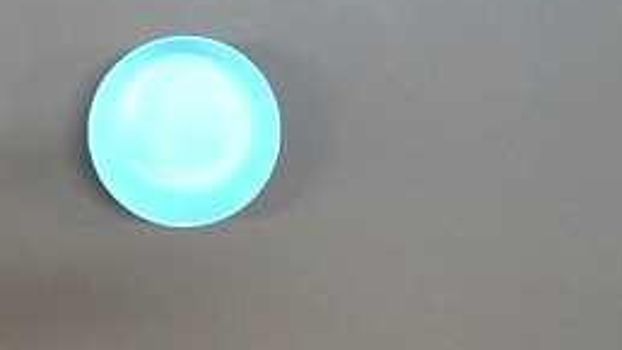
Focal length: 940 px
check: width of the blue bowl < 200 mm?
yes

